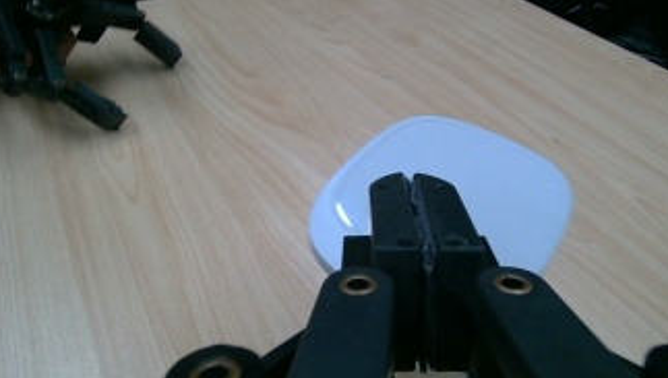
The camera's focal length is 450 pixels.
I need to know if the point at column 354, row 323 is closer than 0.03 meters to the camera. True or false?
false
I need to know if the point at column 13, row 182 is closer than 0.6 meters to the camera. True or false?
true
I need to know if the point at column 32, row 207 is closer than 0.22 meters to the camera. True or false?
false
